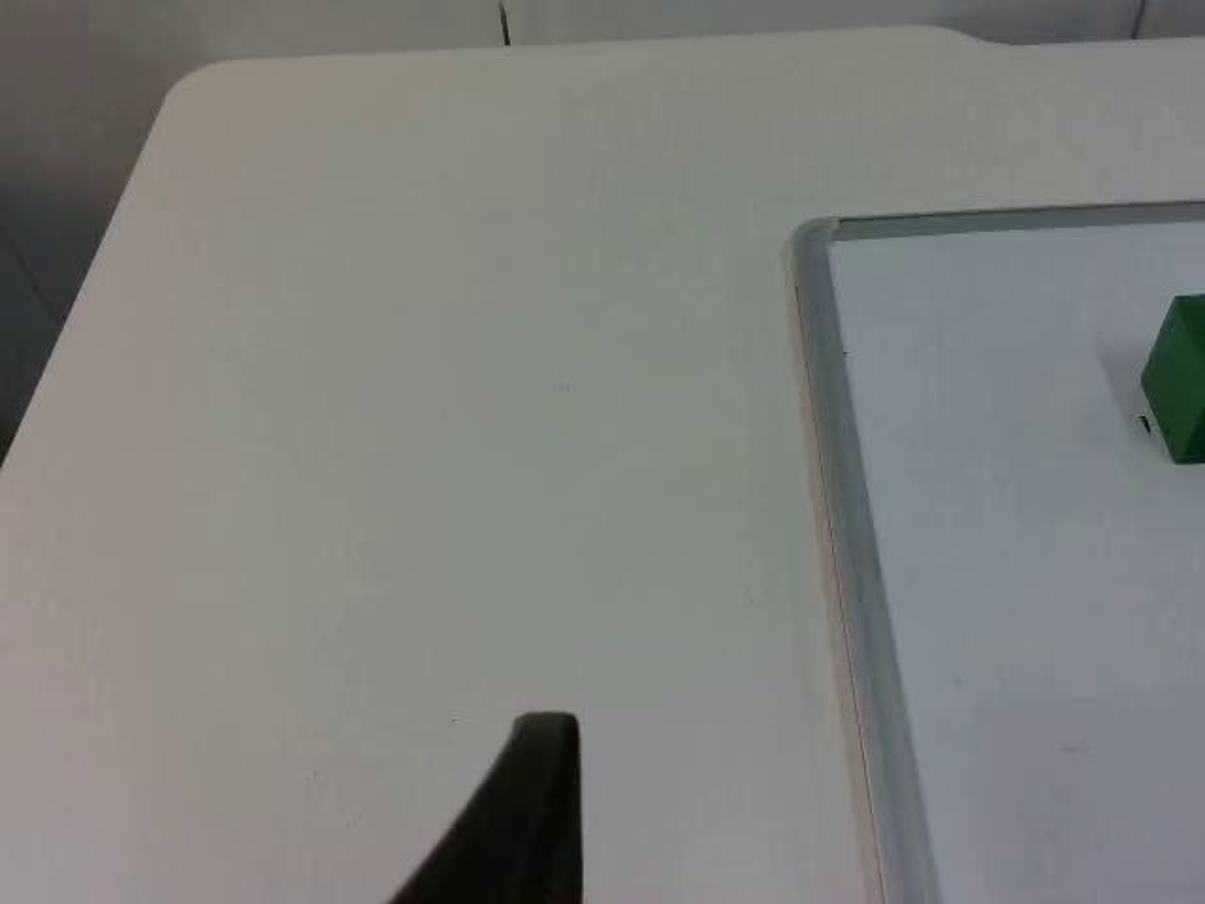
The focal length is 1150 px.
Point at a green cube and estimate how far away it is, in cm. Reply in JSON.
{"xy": [1173, 375], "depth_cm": 47.5}
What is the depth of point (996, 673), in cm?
42.0
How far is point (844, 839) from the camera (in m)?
0.383
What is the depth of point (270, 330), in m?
0.562
